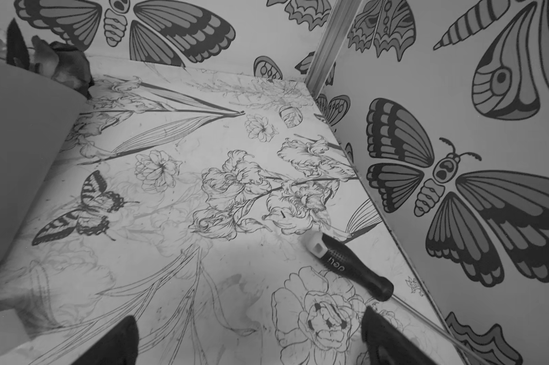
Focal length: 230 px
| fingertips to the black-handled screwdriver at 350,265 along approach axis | 11.8 cm |
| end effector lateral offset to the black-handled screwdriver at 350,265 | right: 10.4 cm |
